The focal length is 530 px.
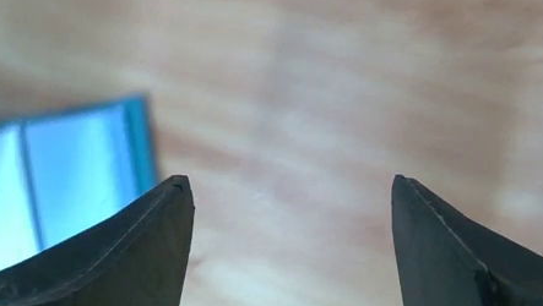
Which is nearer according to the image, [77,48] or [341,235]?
[341,235]

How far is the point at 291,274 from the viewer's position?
270mm

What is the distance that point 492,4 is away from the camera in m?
0.215

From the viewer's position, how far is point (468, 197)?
230 mm

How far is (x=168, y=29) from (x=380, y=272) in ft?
0.538

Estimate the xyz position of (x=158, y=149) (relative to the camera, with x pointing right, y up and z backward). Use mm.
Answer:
(-61, 2, -290)

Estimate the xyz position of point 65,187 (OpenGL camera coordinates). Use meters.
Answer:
(-0.115, -0.019, -0.300)

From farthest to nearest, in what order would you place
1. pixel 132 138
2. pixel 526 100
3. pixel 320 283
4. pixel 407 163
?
pixel 132 138 → pixel 320 283 → pixel 407 163 → pixel 526 100

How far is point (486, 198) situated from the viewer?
0.227m

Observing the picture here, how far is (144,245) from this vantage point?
0.104 meters

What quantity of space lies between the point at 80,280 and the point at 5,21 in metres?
0.293

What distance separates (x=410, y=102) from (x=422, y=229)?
0.440ft

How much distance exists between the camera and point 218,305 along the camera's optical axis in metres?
0.289

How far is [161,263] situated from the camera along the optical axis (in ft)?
0.382

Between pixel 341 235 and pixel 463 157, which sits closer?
pixel 463 157

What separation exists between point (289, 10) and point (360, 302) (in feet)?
0.478

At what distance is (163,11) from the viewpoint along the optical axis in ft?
0.909

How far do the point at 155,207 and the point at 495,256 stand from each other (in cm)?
7.0

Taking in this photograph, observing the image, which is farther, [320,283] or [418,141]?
[320,283]

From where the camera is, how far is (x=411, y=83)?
233 millimetres

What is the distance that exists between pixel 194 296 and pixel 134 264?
20.6cm

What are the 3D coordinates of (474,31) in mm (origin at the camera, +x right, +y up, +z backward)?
(87, 52, -219)

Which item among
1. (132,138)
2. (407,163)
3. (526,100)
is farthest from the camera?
(132,138)
